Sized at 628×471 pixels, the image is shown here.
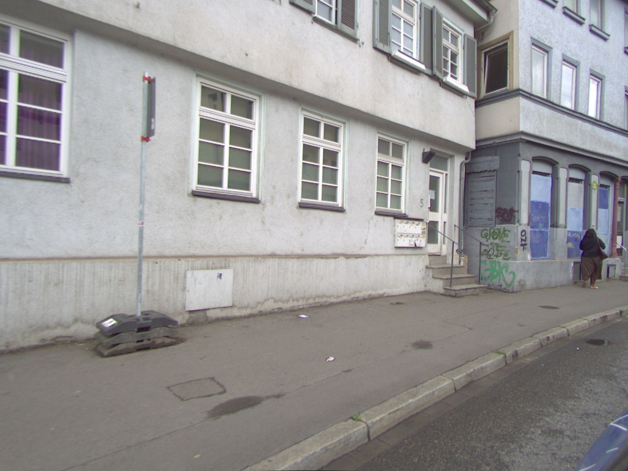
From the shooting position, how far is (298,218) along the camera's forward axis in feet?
22.1

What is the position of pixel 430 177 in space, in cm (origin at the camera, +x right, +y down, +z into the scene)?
(280, -135, 938)

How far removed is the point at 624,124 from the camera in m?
13.1

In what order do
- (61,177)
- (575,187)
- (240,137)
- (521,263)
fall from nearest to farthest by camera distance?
(61,177) < (240,137) < (521,263) < (575,187)

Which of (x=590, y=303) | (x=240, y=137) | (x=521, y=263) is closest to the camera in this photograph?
(x=240, y=137)

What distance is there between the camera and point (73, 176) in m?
4.47

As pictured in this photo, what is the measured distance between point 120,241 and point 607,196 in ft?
47.8

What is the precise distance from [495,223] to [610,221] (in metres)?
5.02

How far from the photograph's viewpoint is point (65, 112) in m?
4.49

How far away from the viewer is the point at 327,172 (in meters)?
7.43

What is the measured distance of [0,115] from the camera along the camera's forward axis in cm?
434

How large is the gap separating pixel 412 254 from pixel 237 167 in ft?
15.3

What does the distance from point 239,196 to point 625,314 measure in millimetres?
8133

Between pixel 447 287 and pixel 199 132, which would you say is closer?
pixel 199 132

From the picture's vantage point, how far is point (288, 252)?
21.7 feet

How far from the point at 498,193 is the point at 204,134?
8.13 meters

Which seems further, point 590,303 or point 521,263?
point 521,263

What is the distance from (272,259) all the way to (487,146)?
757 centimetres

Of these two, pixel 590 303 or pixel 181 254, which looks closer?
pixel 181 254

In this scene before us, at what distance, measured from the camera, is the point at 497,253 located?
34.3ft

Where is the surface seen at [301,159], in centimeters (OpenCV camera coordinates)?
(-23, -127, 679)

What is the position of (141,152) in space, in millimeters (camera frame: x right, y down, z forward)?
(-2215, -1022, 4965)

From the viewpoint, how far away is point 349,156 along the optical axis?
758 cm
